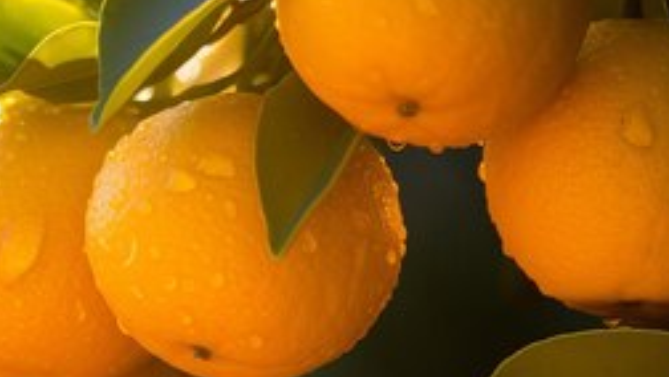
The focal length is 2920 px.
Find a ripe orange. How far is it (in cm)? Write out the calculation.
Position in the image: (224, 253)
Edge pixels: (94, 192), (380, 306)
Size in the image = √((380 - 94)² + (306 - 192)²) = 308 px
True size ≈ 5.2 cm
Depth = focal length × true size / size in the image = 2920 × 5.2 / 308 = 49.3 cm
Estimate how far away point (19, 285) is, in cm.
51.4
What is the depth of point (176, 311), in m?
0.49
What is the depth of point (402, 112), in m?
0.47
